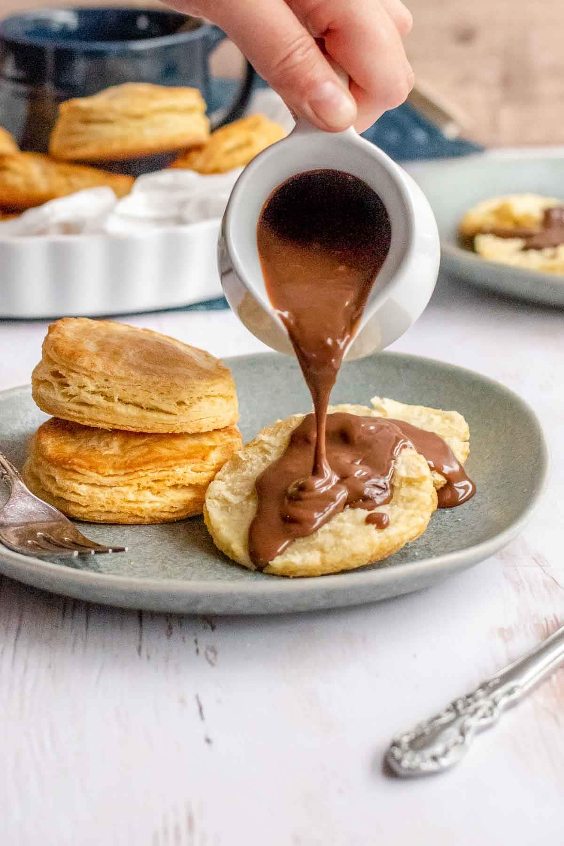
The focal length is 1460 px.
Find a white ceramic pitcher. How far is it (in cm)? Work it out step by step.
Pixel: (395, 269)
Opposite edges: (230, 198), (436, 276)
Apparent span = √((436 - 230)² + (276 - 198)²) = 220 px
Real span ≈ 6.8 cm
Depth = focal length × real span / apparent span = 1460 × 6.8 / 220 = 45.1 cm
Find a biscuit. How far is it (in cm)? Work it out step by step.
Pixel: (331, 536)
Opposite edges: (206, 504), (429, 520)
Apparent span = √((429 - 206)² + (520 - 504)²) = 224 px
Real span ≈ 6.7 cm
Depth = focal length × real span / apparent span = 1460 × 6.7 / 224 = 43.7 cm
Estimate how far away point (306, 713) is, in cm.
38.8
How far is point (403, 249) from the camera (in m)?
0.45
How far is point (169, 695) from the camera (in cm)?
39.5
